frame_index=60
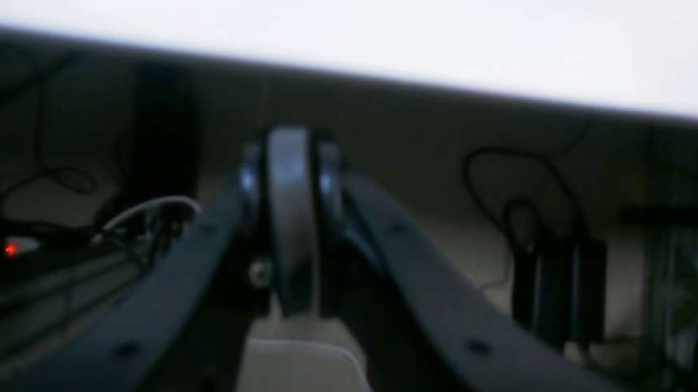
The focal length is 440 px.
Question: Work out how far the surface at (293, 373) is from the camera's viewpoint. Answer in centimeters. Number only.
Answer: 74.0

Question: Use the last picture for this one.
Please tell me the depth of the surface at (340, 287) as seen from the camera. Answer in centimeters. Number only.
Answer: 9.5

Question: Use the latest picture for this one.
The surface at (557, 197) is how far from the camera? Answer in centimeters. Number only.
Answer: 82.0

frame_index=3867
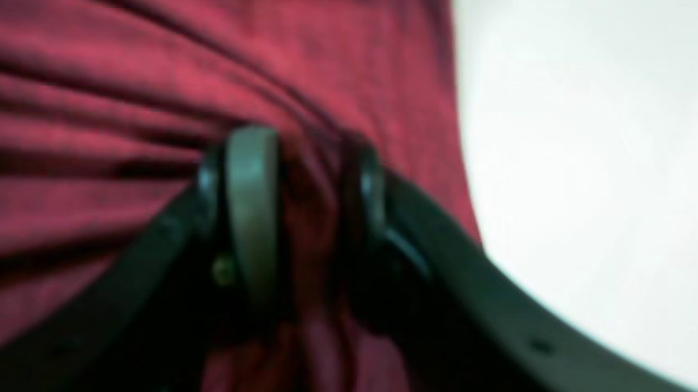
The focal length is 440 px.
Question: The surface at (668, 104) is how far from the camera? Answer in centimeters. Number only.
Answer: 15.3

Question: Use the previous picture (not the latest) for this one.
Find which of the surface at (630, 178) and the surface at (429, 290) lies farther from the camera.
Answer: surface at (630, 178)

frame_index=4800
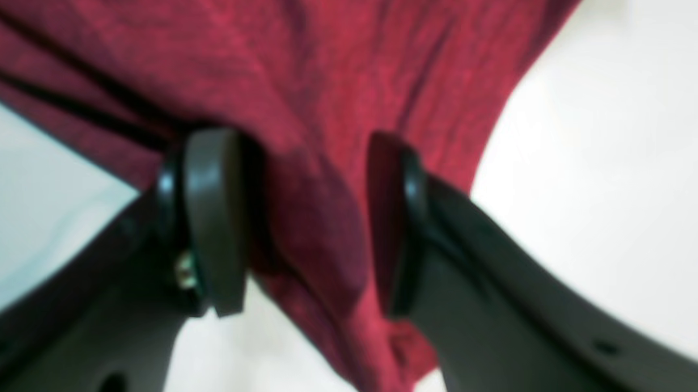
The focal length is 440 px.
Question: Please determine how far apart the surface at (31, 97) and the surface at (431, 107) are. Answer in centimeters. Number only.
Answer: 10.7

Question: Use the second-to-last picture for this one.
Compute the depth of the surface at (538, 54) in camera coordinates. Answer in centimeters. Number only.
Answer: 14.4

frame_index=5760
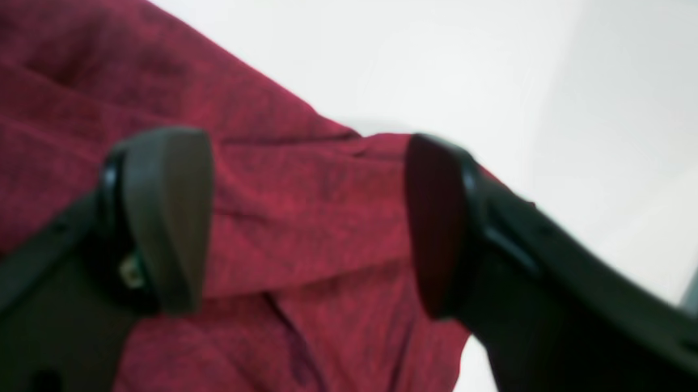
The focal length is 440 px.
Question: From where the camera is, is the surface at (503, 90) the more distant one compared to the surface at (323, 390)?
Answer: yes

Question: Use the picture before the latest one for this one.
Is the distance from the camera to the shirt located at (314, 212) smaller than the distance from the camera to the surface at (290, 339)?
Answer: yes

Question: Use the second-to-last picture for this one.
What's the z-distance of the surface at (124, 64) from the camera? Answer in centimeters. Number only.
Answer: 10.0

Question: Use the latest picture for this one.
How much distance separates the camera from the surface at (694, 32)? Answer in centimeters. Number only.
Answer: 29.3

